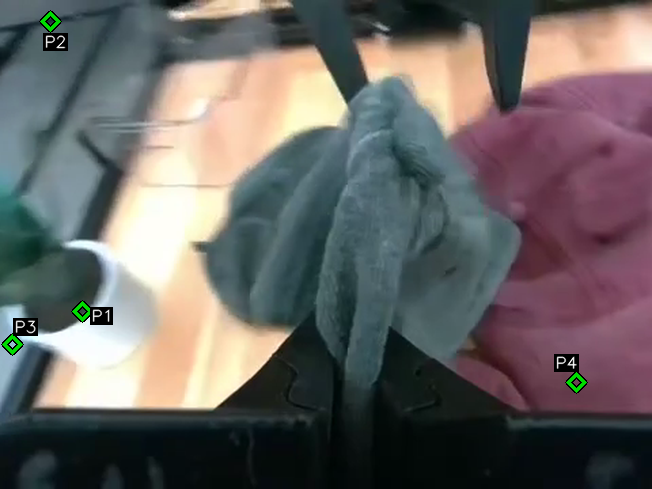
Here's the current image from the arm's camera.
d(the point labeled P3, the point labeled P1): 1454 mm
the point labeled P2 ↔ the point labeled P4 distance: 3384 mm
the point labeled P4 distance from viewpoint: 274 mm
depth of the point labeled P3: 1455 mm
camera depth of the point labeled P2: 2654 mm
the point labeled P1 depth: 347 mm
